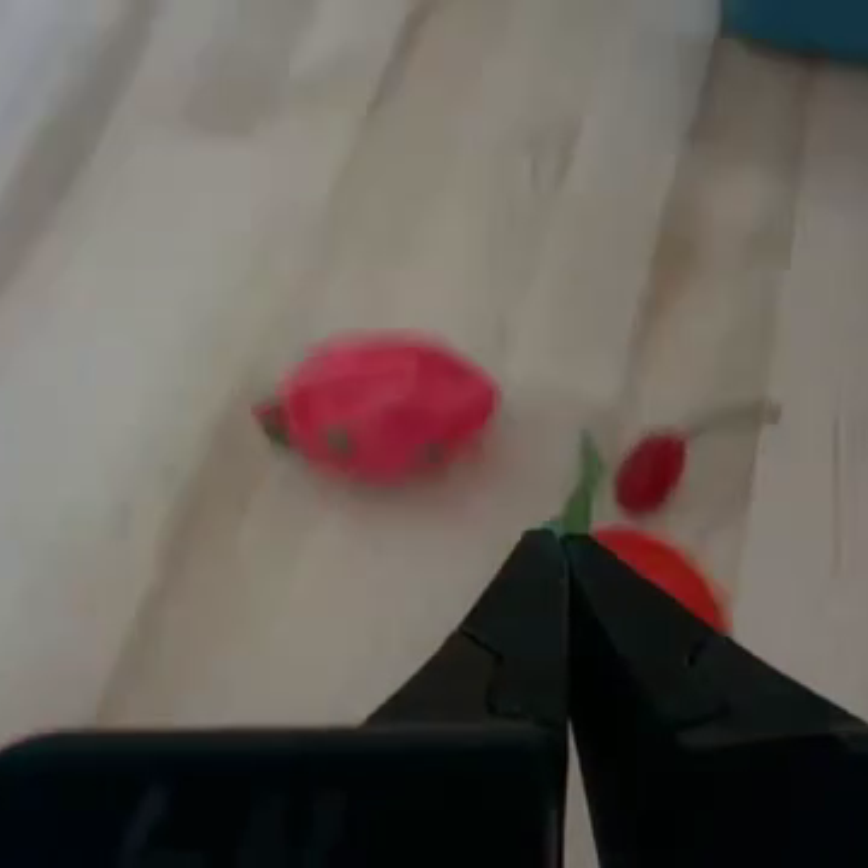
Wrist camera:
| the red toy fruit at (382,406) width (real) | 5.4 cm |
